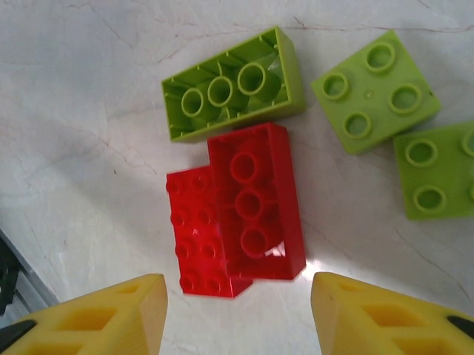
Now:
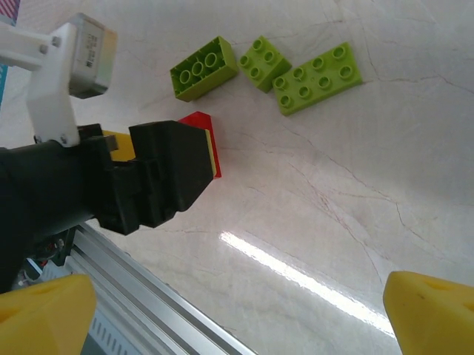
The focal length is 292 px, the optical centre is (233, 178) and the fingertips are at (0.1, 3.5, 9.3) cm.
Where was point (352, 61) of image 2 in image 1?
out of view
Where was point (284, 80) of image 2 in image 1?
[436, 150]
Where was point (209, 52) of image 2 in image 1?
[250, 62]
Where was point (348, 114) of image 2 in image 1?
out of view
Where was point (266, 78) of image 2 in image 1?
[383, 138]
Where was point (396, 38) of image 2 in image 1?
out of view
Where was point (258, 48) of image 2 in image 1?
[380, 67]
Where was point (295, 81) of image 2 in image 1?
[468, 160]
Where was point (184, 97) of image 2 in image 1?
[188, 140]
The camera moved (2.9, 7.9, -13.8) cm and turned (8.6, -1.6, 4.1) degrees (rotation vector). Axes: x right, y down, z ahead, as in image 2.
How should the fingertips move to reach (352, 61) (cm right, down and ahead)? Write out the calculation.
In image 1: out of view, so can't triangulate
Depth by eye ≈ 20.7 cm
Right of the camera = (x - centre x) * depth / focal length = (352 - 233) * 20.7 / 292 = 8.4 cm
Down from the camera = (y - centre y) * depth / focal length = (61 - 178) * 20.7 / 292 = -8.3 cm
Offset = (right, down, depth) - fingertips = (8.4, -8.3, 20.7) - (0.1, 3.5, 9.3) = (8.3, -11.8, 11.4) cm
Would closing now pinch that exact spot? no
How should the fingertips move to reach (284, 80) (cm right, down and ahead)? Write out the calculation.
In image 1: (436, 150)
Lens distortion: small
With the camera's turn undone = (436, 150) rotated by (-8.6, 1.6, -4.1) degrees = (446, 179)
Parallax in x = 446 - 284 = 162 px
Pixels from centre = 446 - 233 = 213 px
Depth = (focal length * move right - pixels from centre * move ahead) / parallax = (292 * 2.9 - 213 * (-13.8)) / 162 = (846.8 - (-2939.4)) / 162 = 3786.2 / 162 = 23.4 cm
Right of the camera = (x - centre x) * depth / focal length = (284 - 233) * 23.4 / 292 = 4.1 cm
Down from the camera = (y - centre y) * depth / focal length = (80 - 178) * 23.4 / 292 = -7.9 cm
Offset = (right, down, depth) - fingertips = (4.1, -7.9, 23.4) - (0.1, 3.5, 9.3) = (4.0, -11.4, 14.1) cm
Would closing now pinch that exact spot? no
